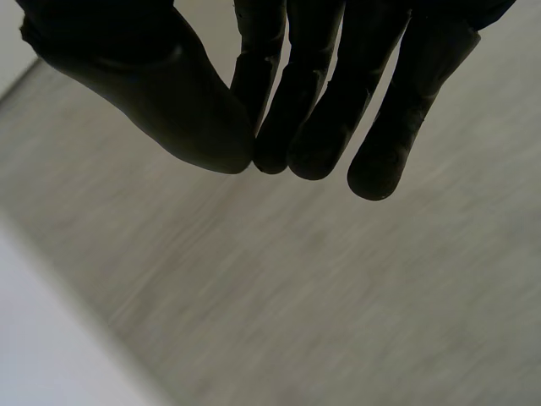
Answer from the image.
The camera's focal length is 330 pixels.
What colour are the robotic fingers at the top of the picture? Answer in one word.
Black
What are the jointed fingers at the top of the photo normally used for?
Gripping and holding objects
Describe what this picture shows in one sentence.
A dark robotic hand reaches in from the top over a blurry greyish floor-like surface, with a pale white surface in the lower-left corner.
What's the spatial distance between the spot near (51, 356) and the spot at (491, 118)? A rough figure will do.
~31 inches
